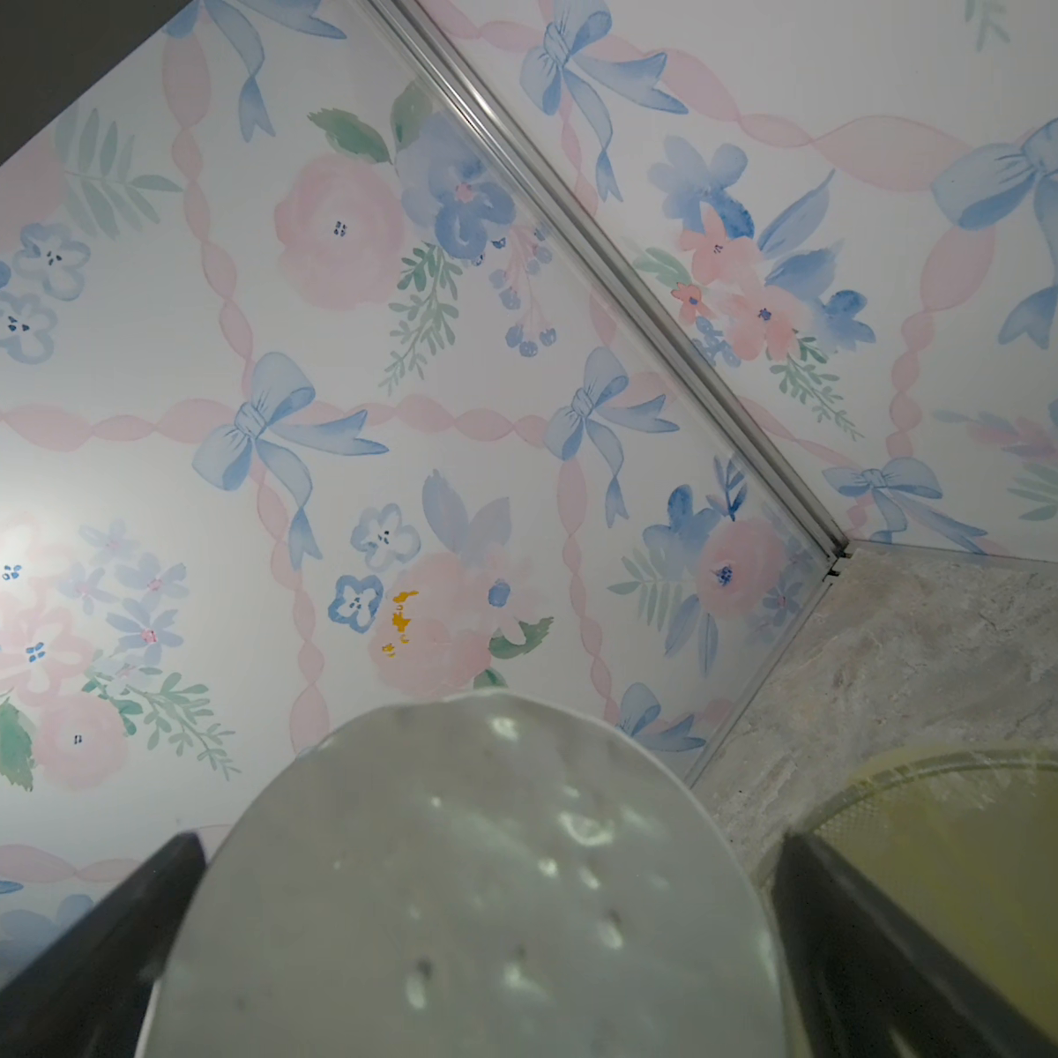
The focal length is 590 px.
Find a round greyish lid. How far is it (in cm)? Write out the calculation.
Location: (474, 887)
Edges: (206, 875), (743, 875)
Span in pixels = 743 - 206 = 537 px
Actual span ≈ 7.1 cm
Depth = focal length * actual span / span in pixels = 590 * 7.1 / 537 = 7.8 cm
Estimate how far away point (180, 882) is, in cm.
8.6
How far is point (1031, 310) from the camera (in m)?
0.440
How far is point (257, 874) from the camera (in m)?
0.077
